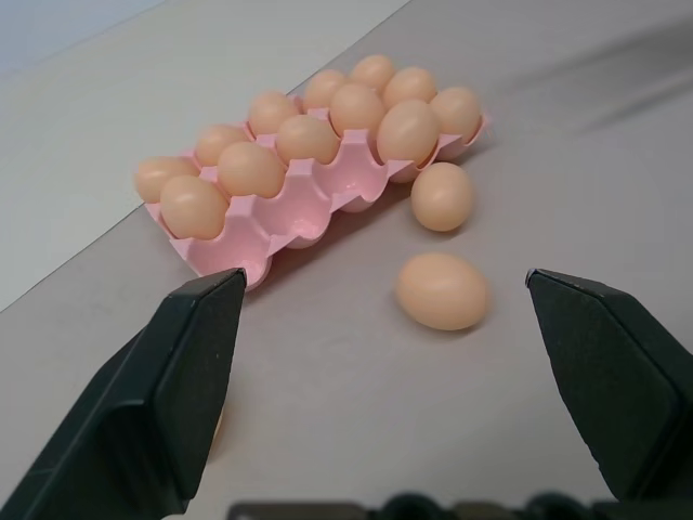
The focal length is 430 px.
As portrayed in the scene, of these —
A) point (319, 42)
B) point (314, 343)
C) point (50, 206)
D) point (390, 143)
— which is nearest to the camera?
point (314, 343)

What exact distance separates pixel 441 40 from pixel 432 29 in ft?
0.11

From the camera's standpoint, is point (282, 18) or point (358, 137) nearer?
point (358, 137)

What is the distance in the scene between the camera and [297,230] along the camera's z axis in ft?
0.88

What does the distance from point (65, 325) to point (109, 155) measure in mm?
185

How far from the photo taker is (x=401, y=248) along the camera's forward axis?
259 millimetres

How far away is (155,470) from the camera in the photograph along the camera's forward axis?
64 mm

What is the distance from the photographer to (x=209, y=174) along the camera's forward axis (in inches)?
11.08

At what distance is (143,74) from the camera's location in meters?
0.48

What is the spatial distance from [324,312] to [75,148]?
0.31 metres

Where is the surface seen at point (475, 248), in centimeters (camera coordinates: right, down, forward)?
(7.6, -0.9, 25.0)

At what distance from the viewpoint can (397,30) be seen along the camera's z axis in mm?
477

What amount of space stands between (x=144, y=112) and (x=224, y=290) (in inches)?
16.12

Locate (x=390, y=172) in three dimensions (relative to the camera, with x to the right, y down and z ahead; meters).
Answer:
(0.027, -0.055, 0.261)

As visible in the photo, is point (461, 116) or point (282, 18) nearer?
point (461, 116)

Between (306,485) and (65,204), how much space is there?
296mm

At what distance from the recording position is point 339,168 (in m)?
0.28

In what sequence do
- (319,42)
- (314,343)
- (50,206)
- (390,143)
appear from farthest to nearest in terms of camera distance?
(319,42)
(50,206)
(390,143)
(314,343)

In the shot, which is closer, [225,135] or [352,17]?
[225,135]

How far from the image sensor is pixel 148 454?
2.44 inches

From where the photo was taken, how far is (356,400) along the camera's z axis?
20.1cm

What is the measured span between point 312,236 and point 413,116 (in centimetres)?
10.1

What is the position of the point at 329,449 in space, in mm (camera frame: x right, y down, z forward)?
(-7, 82, 187)
